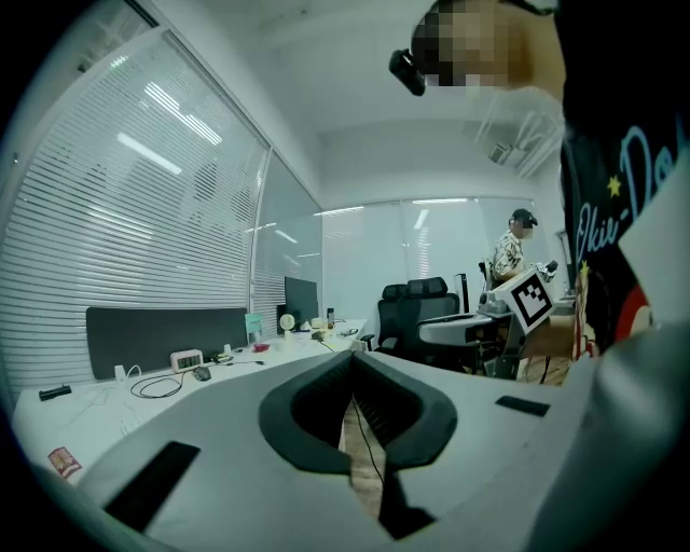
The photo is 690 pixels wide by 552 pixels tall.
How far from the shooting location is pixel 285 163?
1436 mm

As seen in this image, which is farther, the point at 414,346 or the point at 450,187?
the point at 450,187

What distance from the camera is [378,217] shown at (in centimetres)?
227.0

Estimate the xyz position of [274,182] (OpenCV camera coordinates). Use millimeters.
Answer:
(-673, -839, 1303)

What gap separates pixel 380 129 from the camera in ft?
7.682

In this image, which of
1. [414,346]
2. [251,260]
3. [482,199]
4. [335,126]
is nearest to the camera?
[251,260]

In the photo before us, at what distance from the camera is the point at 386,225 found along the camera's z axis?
223.0cm

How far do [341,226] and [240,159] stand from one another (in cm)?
161.4

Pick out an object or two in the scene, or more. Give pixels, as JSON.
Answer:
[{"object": "mouse", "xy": [203, 374]}, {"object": "clock", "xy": [187, 358]}]

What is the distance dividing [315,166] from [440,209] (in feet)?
6.617

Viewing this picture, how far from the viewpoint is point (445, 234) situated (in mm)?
2038

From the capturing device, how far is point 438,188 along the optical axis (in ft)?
6.908

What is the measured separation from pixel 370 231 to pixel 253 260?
1656 mm

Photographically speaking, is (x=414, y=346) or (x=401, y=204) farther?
(x=401, y=204)

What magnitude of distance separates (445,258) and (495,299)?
83.52 inches

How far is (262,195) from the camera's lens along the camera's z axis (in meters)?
1.136

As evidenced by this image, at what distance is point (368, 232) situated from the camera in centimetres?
227.5

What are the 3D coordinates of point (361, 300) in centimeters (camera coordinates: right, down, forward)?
(18.8, 35.5, 217.2)
